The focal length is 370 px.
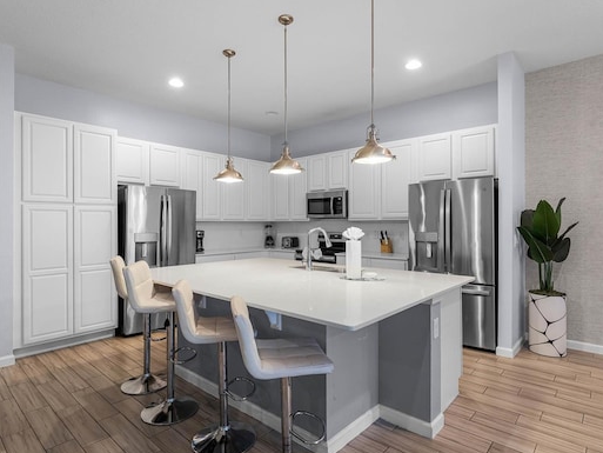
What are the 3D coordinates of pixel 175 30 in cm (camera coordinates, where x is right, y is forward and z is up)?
(-105, 304, 164)

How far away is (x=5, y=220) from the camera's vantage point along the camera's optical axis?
334 centimetres

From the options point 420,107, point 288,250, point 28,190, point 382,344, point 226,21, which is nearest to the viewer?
point 382,344

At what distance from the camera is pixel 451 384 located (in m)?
2.61

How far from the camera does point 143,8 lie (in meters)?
2.73

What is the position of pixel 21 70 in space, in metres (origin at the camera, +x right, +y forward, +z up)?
(-2.95, 3.84, 1.65)

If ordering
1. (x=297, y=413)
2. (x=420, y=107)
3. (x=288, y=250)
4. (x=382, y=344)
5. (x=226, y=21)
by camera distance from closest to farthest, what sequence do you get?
(x=297, y=413) → (x=382, y=344) → (x=226, y=21) → (x=420, y=107) → (x=288, y=250)

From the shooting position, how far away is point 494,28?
3.09m

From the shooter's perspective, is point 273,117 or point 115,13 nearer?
point 115,13

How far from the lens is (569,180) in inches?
149

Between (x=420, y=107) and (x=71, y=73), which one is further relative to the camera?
(x=420, y=107)

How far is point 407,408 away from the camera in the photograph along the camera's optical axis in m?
2.35

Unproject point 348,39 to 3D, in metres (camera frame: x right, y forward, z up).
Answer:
(0.41, 3.24, 1.65)

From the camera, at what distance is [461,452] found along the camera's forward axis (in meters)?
2.11

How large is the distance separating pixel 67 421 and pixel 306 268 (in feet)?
6.48

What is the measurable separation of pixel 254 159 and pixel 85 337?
3.79 meters

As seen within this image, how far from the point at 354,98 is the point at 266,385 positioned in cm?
374

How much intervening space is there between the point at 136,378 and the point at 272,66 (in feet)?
10.4

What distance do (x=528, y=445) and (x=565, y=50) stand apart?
11.2ft

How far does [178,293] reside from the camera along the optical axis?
6.31ft

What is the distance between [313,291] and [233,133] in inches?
185

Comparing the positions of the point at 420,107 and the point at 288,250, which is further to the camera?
the point at 288,250

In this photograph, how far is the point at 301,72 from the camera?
397 cm
